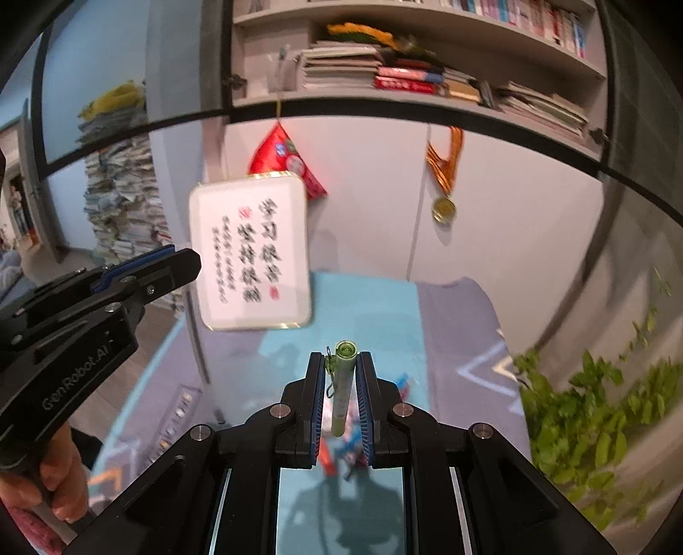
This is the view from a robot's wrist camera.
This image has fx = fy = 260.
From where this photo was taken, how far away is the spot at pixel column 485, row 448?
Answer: about 57 mm
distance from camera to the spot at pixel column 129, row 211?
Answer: about 855 mm
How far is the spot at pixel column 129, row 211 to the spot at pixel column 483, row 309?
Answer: about 1339 mm
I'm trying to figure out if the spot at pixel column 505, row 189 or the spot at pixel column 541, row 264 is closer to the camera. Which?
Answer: the spot at pixel column 505, row 189
